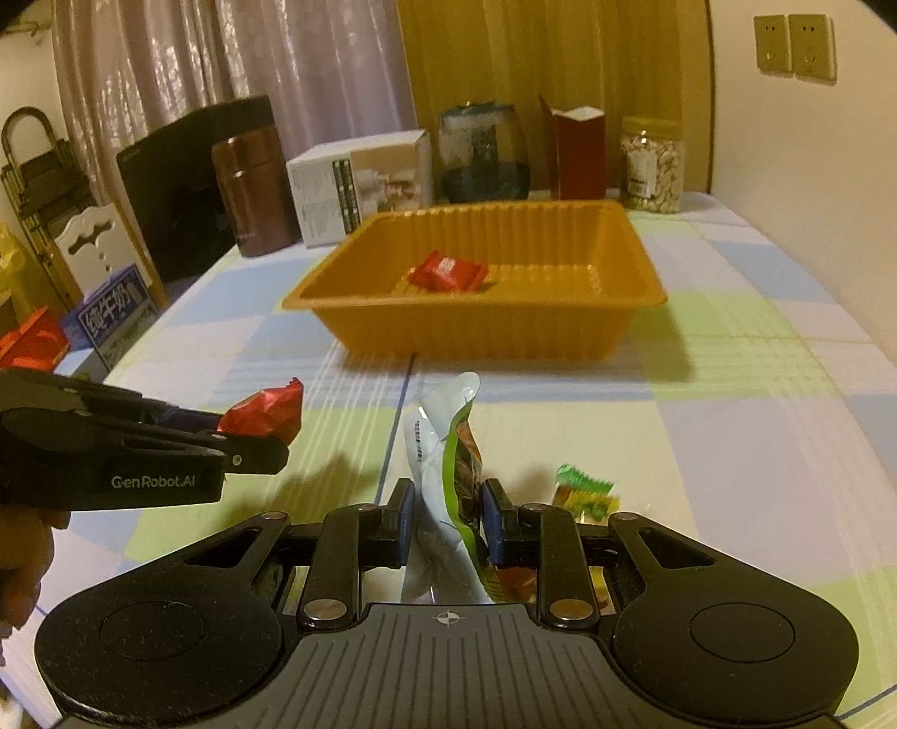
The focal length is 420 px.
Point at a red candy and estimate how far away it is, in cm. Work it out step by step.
Location: (440, 272)
Edges: (418, 266), (481, 285)
Span in pixels = sqrt((481 - 418)^2 + (285 - 266)^2) = 66 px
Real span: about 6.4 cm
Depth = focal length * real span / span in pixels = 420 * 6.4 / 66 = 40.7 cm
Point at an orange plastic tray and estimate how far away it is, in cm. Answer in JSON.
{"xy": [571, 272], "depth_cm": 40.3}
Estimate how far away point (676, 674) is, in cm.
3.9
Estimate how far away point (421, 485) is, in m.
0.129
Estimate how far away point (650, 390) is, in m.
0.264
